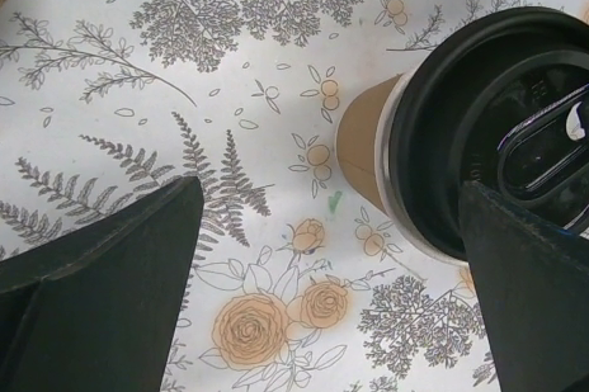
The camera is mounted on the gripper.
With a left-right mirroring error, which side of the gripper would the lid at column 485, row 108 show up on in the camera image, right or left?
left
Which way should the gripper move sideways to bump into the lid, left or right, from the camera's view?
right
